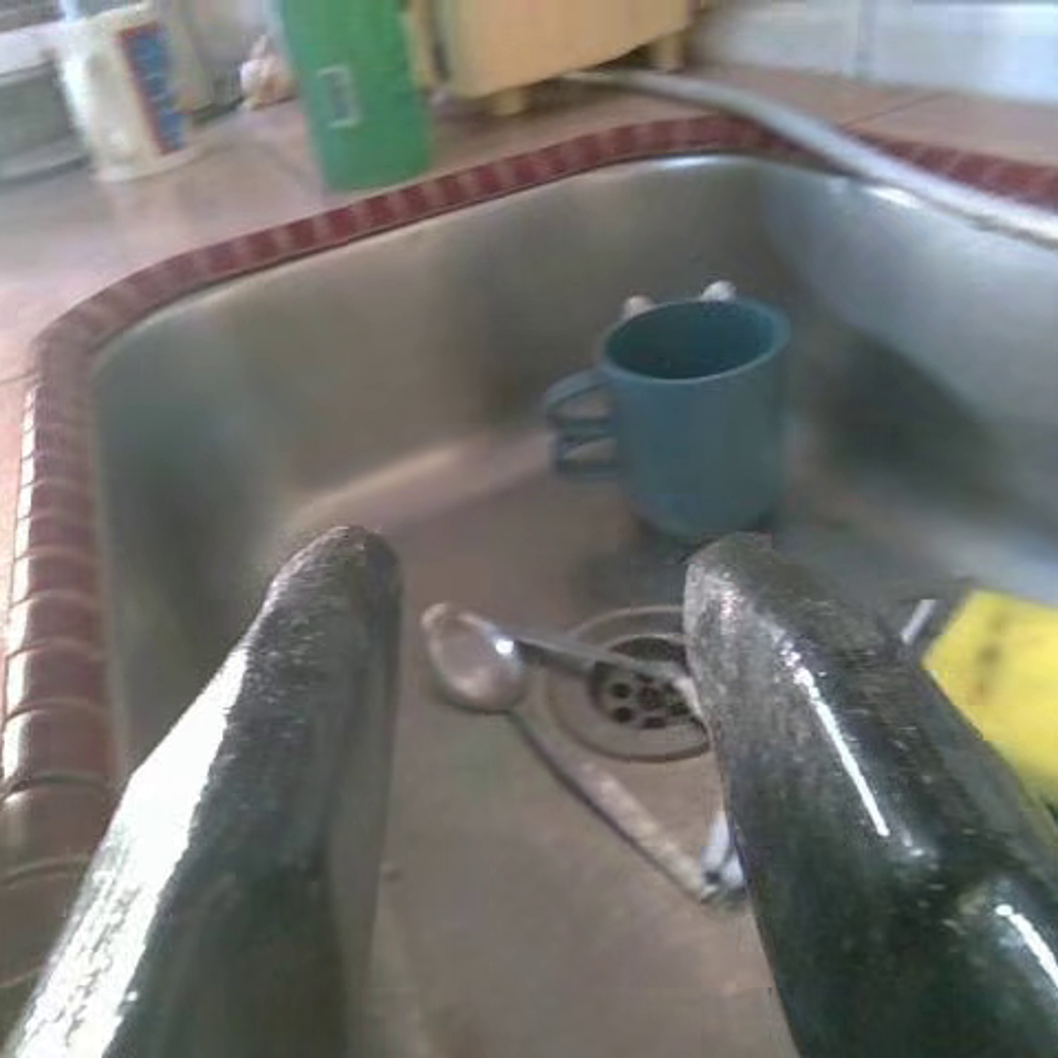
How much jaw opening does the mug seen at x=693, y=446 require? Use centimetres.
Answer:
About 11.0 centimetres.
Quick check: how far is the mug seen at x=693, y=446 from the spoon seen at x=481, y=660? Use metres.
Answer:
About 0.131 metres.
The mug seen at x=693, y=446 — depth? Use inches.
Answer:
About 15.2 inches.
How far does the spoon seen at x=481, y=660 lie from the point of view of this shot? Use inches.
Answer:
About 15.3 inches.
